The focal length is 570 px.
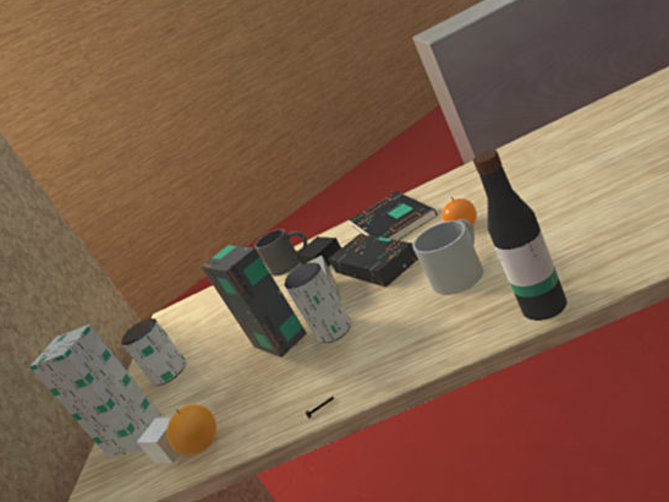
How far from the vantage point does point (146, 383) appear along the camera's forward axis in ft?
3.662

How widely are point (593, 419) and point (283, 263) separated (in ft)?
3.399

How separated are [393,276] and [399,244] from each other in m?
0.066

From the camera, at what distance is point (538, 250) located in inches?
27.61

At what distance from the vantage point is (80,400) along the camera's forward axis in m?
0.890

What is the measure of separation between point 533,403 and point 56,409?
1356 millimetres

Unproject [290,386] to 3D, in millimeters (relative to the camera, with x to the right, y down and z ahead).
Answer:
(-68, 208, 883)

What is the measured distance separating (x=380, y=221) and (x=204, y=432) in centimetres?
57.9

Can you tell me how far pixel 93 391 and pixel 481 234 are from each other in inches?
26.87

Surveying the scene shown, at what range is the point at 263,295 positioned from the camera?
36.84 inches

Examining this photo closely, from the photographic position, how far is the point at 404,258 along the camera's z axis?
101.3 centimetres

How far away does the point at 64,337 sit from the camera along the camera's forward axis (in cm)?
90.9

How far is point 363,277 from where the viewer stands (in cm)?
104.6

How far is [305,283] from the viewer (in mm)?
881

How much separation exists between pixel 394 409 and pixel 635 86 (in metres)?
0.935

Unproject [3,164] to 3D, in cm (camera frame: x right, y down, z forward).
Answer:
(-69.0, -17.9, 118.5)

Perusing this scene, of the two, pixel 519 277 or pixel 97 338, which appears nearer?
pixel 519 277

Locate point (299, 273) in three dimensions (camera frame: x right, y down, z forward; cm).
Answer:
(-5.7, 3.6, 91.3)

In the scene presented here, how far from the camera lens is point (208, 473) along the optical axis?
799mm
